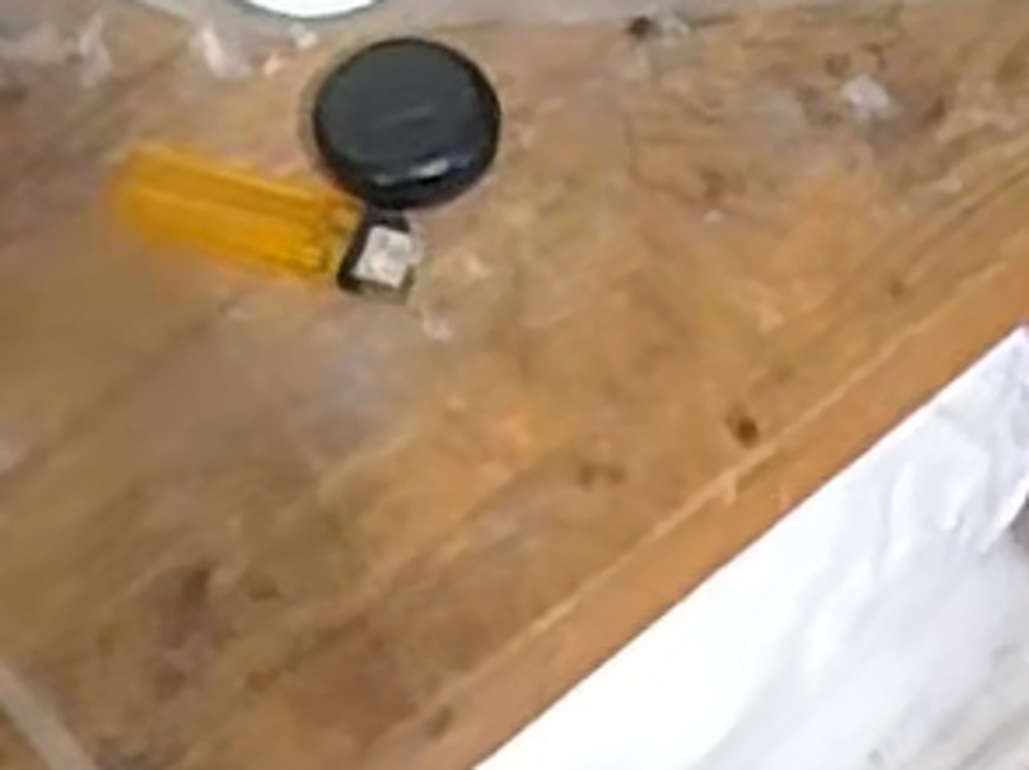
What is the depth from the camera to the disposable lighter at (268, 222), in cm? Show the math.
Edges: (113, 190), (421, 257)
Real span across the line of sight ≈ 8.3 cm
Span in pixels = √((421 - 113)² + (257 - 190)²) = 315 px
Focal length ≈ 2160 px
Depth = focal length · real span / span in pixels = 2160 · 8.3 / 315 = 56.9 cm
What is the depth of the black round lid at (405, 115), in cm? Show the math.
Edges: (307, 126), (502, 126)
Real span across the line of sight ≈ 5.2 cm
Span in pixels = 502 - 307 = 195 px
Depth = focal length · real span / span in pixels = 2160 · 5.2 / 195 = 57.6 cm
